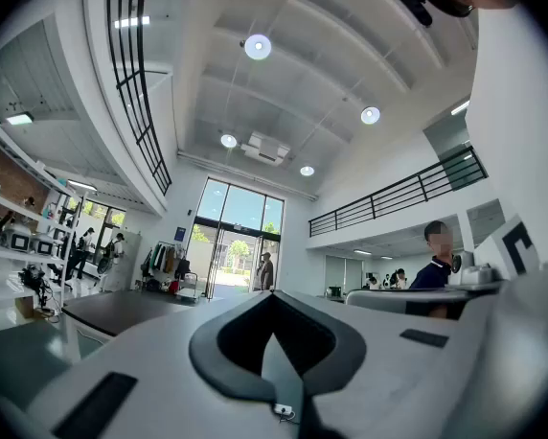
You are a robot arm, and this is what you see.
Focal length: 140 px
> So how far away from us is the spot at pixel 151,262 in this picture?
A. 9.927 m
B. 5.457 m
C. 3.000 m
C
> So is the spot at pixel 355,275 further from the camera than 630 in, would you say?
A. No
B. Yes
A
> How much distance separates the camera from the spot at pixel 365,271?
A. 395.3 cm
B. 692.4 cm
B
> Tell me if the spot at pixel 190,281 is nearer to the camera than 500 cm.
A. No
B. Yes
B
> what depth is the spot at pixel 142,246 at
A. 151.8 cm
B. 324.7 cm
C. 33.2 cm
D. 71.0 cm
B
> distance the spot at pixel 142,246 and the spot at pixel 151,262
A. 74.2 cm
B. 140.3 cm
A
